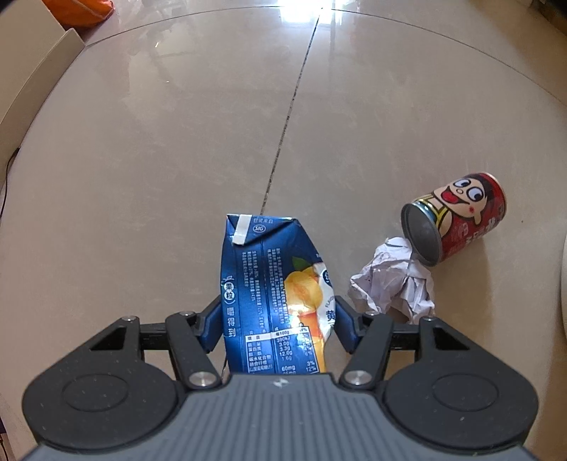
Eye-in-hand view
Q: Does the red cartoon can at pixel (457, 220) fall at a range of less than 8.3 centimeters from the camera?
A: No.
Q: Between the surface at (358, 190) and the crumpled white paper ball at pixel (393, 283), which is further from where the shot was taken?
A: surface at (358, 190)
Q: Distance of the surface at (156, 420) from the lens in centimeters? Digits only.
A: 4.3
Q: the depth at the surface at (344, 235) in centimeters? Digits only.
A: 19.4
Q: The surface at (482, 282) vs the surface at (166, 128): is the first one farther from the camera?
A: No.
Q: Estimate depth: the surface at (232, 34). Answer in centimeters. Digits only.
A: 26.9
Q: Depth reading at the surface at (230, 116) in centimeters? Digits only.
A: 23.0
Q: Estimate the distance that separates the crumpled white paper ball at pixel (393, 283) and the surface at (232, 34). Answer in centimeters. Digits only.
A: 34.9
